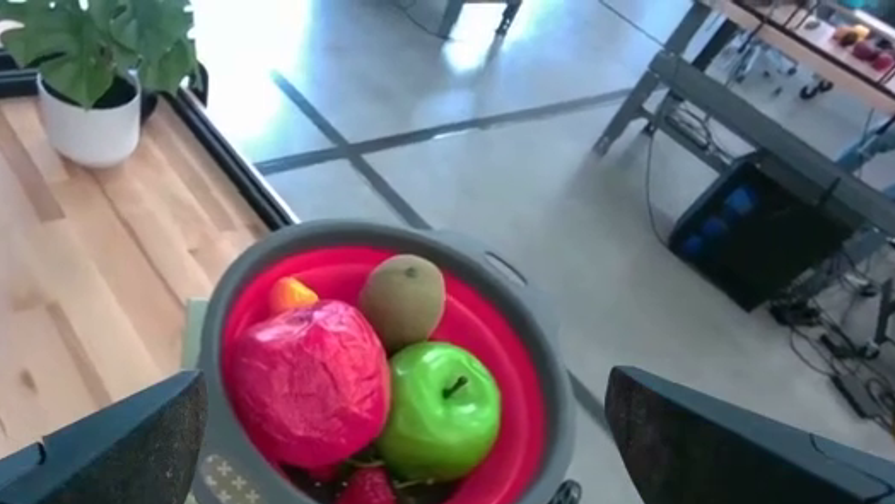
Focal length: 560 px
The lateral shift required before the jaws line up with the bowl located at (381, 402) is 0.6 centimetres to the left.
The bowl appears at a camera distance of 25.5 centimetres.
On the wrist cam picture, the bowl is away from where the fingers aim, vertically, by 7.6 centimetres down.
